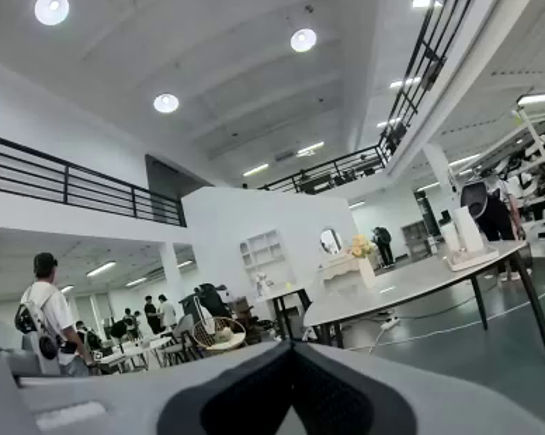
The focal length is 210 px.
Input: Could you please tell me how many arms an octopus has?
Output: An octopus has eight arms.
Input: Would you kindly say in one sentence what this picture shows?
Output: It shows a spacious white two-level workspace with people, furniture and equipment, seen from a low camera above a dark gripper.
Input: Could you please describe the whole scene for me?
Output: This is a wide view of a large, bright indoor hall with white walls, a high ceiling and an upper level edged with black railings. Several people are standing around on the ground floor among tables, chairs and various equipment. A light-topped table with a vase of flowers is on the right, and part of a dark gripper shows at the bottom edge.
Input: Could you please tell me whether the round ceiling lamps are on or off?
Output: They are on.
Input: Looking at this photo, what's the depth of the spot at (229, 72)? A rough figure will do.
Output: 551 cm
